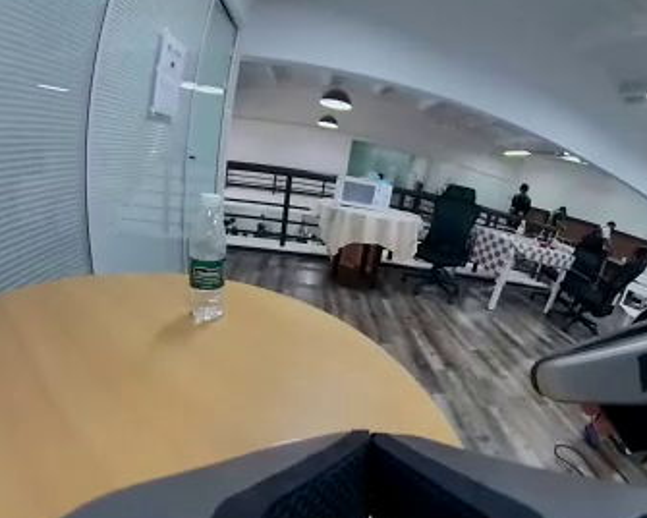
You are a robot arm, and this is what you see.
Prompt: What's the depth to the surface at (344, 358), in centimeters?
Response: Around 47.7 centimeters.

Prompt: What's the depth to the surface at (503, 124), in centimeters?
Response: Around 312.4 centimeters.

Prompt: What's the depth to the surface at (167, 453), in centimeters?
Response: Around 26.3 centimeters.

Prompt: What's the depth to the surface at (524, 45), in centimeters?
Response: Around 265.3 centimeters.

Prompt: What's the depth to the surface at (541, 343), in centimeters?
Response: Around 208.2 centimeters.

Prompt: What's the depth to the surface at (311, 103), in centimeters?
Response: Around 442.7 centimeters.

